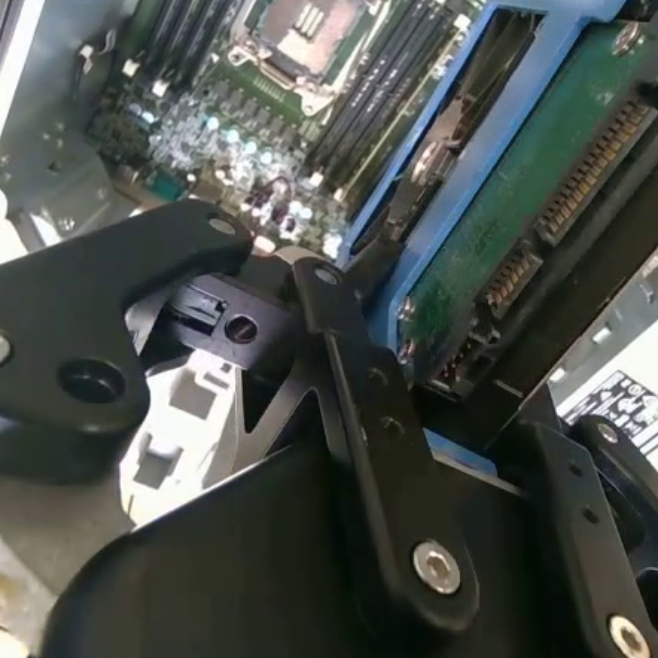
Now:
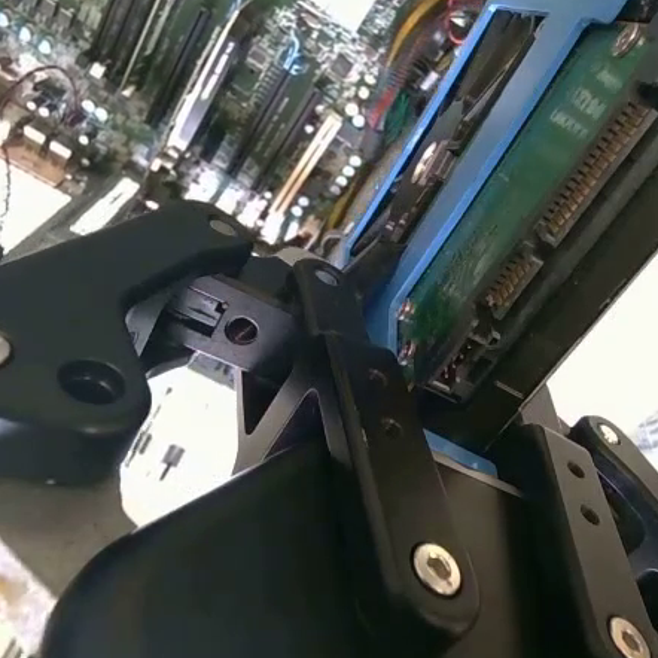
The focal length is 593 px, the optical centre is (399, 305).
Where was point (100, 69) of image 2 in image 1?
[319, 177]
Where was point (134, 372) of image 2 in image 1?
on the gripper
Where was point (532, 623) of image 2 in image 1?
on the gripper
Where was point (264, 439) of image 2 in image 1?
on the gripper
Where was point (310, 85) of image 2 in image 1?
hidden
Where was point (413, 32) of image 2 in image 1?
hidden
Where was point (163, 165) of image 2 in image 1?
hidden
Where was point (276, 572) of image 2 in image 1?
on the gripper
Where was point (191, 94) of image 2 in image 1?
hidden
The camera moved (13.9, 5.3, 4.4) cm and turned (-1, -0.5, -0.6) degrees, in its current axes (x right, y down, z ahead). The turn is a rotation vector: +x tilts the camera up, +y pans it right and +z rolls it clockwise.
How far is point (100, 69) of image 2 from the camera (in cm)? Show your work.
Match in image 1: (319, 177)
Lens distortion: small
Corrected for the turn = (319, 177) rotated by (1, 0.5, 0.6) degrees = (325, 165)
Disparity in x = 325 − 100 = 225 px
Pixels from centre = 325 − 399 = -74 px
Depth = (focal length × move right − pixels from centre × move ahead) / disparity = (593 × 13.9 − (-74) × 4.4) / 225 = (8242.7 − (-325.6)) / 225 = 8568.3 / 225 = 38.1 cm
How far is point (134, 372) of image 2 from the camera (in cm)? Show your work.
Match in image 1: it moves with the camera, so can't triangulate
Depth ≈ 7.2 cm
